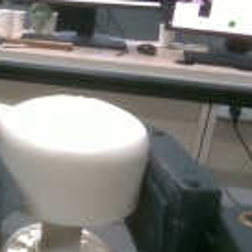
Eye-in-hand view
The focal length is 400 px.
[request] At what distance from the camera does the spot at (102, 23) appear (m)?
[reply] 1.88 m
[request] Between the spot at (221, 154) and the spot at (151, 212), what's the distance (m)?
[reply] 1.50 m
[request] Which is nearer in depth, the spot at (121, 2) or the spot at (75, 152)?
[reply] The spot at (75, 152)
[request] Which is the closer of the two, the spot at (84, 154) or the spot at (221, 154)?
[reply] The spot at (84, 154)
